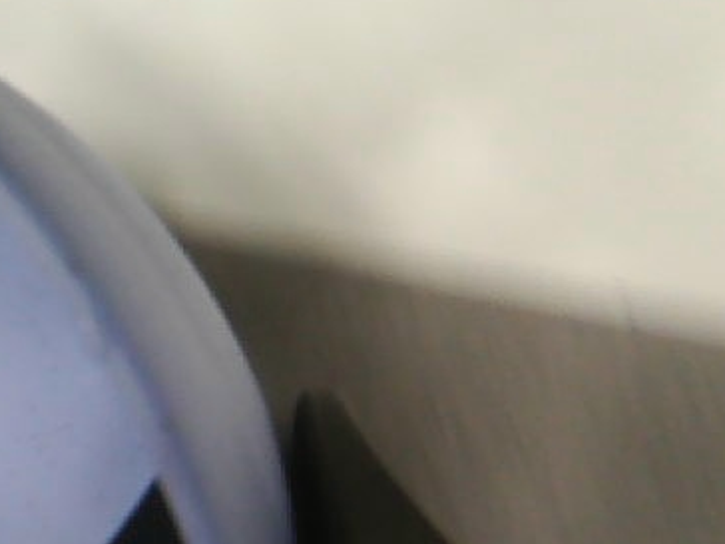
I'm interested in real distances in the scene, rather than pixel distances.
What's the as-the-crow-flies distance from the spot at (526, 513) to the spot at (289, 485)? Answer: about 28.6 centimeters
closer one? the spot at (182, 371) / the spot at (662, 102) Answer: the spot at (182, 371)
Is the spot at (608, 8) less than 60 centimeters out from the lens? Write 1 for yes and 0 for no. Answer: 1
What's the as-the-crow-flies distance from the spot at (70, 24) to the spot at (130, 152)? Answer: about 7.6 centimeters
